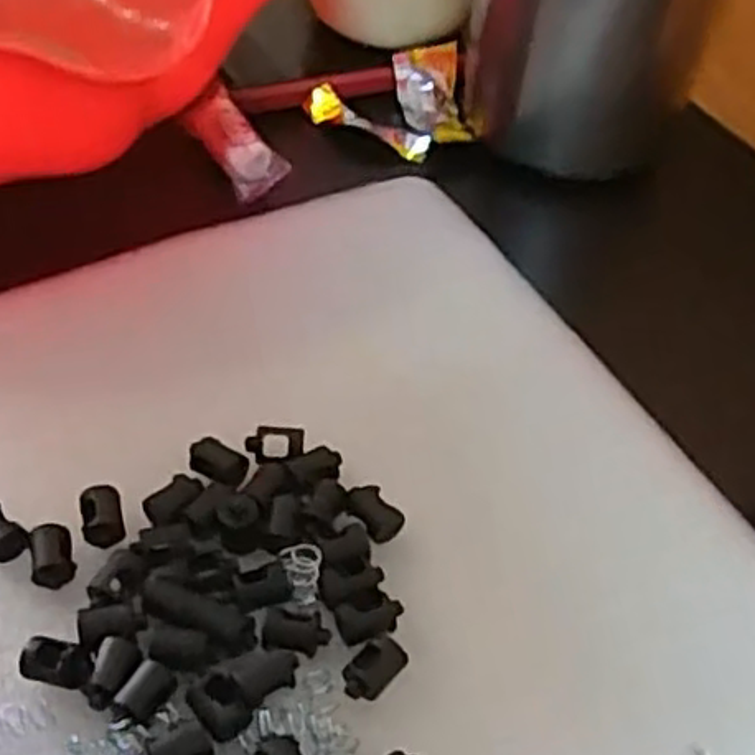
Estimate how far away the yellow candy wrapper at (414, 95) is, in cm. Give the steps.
Opposite edges: (303, 111), (458, 51)
True span: about 5.9 cm
Span in pixels = sqrt((458 - 303)^2 + (111 - 51)^2) = 166 px
Focal length: about 1000 px
Depth = focal length * true span / span in pixels = 1000 * 5.9 / 166 = 35.5 cm
